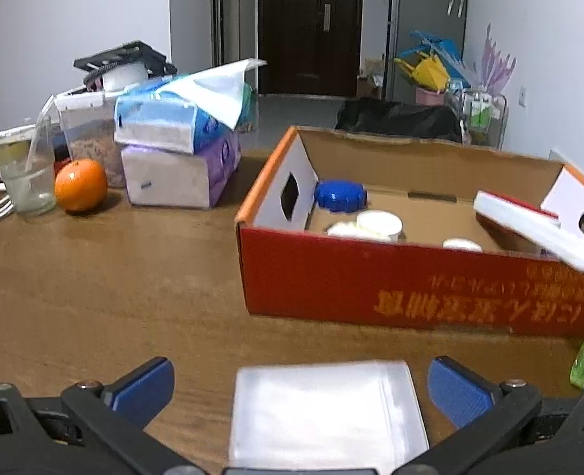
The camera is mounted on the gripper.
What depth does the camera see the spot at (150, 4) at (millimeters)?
Around 2172 millimeters
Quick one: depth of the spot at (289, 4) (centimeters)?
Around 394.7 centimeters
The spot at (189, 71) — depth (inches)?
Around 106.9 inches
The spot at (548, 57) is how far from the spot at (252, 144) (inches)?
Around 84.4 inches
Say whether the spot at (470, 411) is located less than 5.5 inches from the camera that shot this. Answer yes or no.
Yes
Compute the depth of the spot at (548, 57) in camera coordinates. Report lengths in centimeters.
Around 123.5 centimeters
